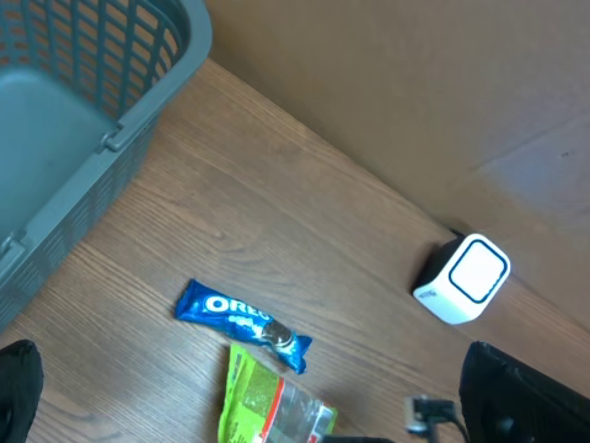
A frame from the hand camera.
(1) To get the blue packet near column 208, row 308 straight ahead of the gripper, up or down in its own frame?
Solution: down
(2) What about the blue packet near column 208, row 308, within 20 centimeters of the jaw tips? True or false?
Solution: false
